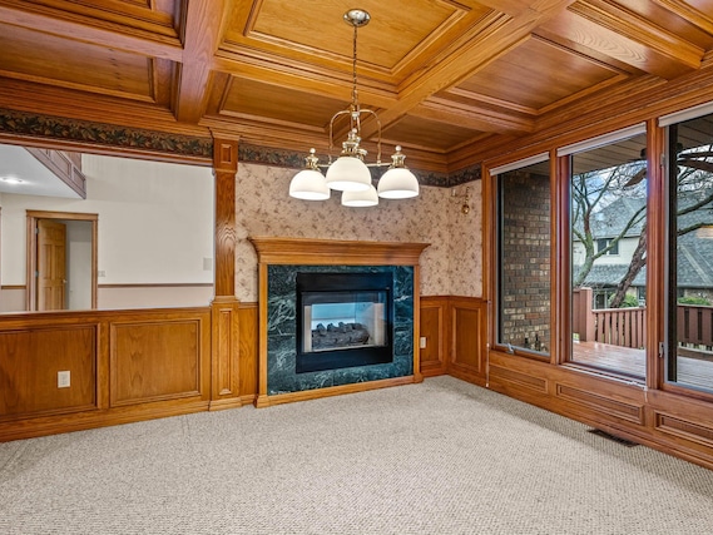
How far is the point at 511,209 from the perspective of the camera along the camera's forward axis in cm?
424

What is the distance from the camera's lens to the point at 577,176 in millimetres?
3571

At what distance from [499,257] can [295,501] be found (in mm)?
3071

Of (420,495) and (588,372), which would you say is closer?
(420,495)

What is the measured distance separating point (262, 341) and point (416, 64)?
2.60 m

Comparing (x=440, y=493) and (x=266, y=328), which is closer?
(x=440, y=493)

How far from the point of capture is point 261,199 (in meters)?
3.89

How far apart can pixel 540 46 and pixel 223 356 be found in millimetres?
3320

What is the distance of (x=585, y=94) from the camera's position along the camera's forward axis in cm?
311

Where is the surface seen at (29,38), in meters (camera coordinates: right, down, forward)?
(-1.89, -1.32, 2.42)

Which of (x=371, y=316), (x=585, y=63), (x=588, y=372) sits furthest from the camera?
(x=371, y=316)

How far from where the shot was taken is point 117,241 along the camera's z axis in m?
6.26

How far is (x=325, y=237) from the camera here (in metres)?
4.17

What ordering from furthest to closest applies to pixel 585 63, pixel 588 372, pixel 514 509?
pixel 588 372
pixel 585 63
pixel 514 509

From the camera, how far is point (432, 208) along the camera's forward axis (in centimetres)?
480

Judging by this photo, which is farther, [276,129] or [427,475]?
[276,129]

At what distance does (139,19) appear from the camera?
2.24 metres

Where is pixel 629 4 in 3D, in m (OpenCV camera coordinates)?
(1.35, -1.30, 2.05)

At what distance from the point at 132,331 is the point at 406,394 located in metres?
2.53

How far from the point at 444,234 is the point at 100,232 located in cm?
502

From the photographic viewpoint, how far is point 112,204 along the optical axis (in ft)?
20.6

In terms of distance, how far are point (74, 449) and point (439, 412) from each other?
2.72 metres

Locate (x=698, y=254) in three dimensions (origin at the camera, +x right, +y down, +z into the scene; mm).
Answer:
(2264, -83, 2747)
